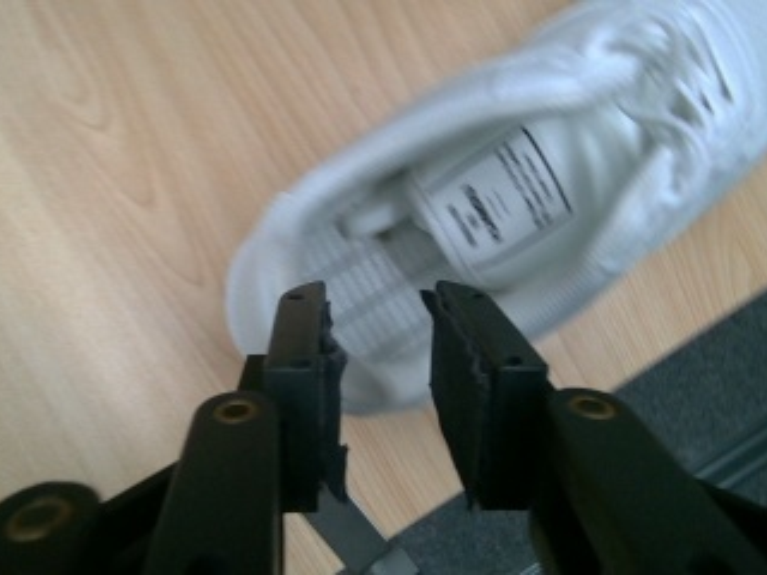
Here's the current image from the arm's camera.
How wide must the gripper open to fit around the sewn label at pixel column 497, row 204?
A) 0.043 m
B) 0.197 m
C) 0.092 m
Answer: A
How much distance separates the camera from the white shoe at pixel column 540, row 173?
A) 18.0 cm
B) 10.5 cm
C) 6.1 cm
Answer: A
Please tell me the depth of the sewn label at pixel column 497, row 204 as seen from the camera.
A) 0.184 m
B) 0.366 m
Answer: A
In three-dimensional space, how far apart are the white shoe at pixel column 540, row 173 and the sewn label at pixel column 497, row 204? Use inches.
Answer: 0.7 in.
